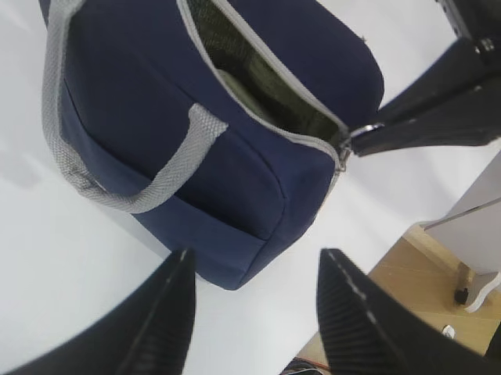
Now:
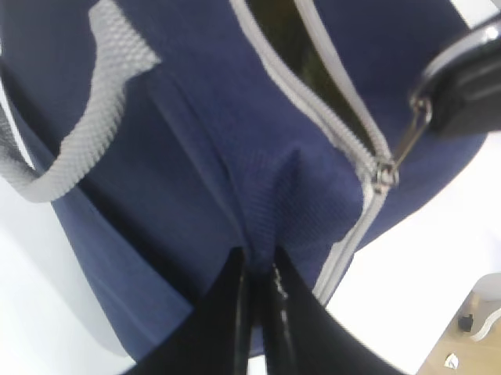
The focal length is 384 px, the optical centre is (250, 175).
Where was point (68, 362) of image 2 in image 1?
[77, 275]
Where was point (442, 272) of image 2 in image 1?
[373, 218]
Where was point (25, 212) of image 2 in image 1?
[43, 176]
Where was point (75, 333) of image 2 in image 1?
[82, 257]
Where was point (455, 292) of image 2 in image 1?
[384, 234]
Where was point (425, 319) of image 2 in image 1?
[355, 253]
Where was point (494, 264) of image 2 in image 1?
[421, 213]
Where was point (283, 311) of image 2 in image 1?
on the gripper
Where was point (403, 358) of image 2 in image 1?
hidden
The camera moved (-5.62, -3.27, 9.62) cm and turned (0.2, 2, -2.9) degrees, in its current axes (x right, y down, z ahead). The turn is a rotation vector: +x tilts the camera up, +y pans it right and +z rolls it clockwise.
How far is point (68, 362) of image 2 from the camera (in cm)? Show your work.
In image 1: (77, 275)
Lens distortion: small
Without the rotation = (77, 275) rotated by (-0.2, -2, 2.9) degrees = (55, 269)
Shift in y = 269 - 362 = -93 px
Pixels from centre = 269 - 175 = 94 px
Depth = (focal length · move down - pixels from centre · move ahead) / shift = (384 · (-3.27) - 94 · 9.62) / (-93) = (-1255.68 - 904.28) / (-93) = -2159.96 / (-93) = 23.2 cm
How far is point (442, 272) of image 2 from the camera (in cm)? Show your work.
In image 1: (373, 218)
Lens distortion: small
Without the rotation = (373, 218) rotated by (-0.2, -2, 2.9) degrees = (356, 225)
Shift in x = 356 - 442 = -86 px
Pixels from centre = 356 - 250 = 106 px
Depth = (focal length · move right - pixels from centre · move ahead) / shift = (384 · (-5.62) - 106 · 9.62) / (-86) = (-2158.08 - 1019.72) / (-86) = -3177.8 / (-86) = 37.0 cm
